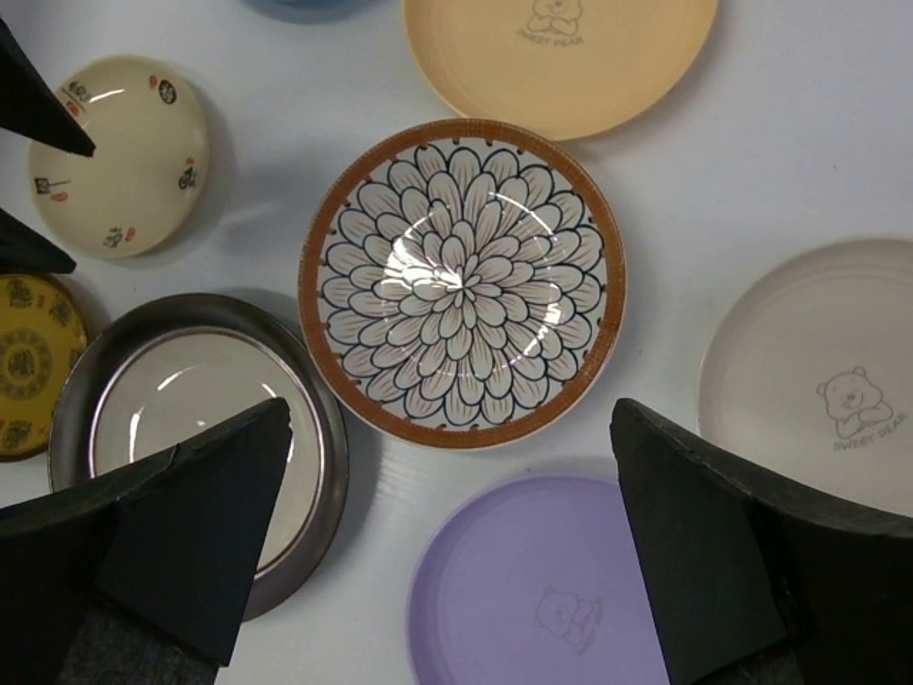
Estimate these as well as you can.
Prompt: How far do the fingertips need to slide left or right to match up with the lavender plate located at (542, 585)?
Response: right 0.053 m

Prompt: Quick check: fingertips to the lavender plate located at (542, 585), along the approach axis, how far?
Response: approx. 0.028 m

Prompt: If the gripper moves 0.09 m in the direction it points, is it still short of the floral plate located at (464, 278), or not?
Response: yes

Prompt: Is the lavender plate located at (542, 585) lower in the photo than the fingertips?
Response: yes

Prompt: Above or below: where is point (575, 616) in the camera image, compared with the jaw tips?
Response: below

